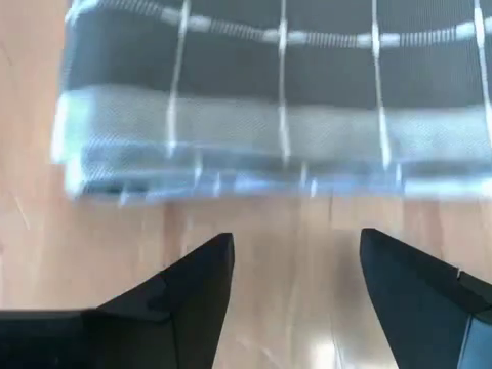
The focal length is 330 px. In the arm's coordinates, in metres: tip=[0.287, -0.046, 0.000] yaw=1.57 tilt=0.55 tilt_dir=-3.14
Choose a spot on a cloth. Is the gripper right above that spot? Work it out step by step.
Cloth: at (424, 100)
Where the gripper would land: (299, 246)
Gap right in the image ≈ 0.049 m
Gap up in the image ≈ 0.055 m
Image right, in the arm's axes = (cos(yaw), sin(yaw)) = (cos(1.57), sin(1.57)) = (0.001, 1.000)
Image up, in the arm's axes = (-sin(yaw), cos(yaw)) = (-1.000, 0.001)
Move = gap right * image right + gap up * image up = 0.049 * (0.001, 1.000) + 0.055 * (-1.000, 0.001) = (-0.055, 0.049) m
New position = tip + move = (0.287, -0.046) + (-0.055, 0.049) = (0.232, 0.003) m
Distance to move = sqrt((-0.055)^2 + 0.049^2) = 0.074 m
Lined up (within 0.02 m)? 0.074 >= 0.02, so no
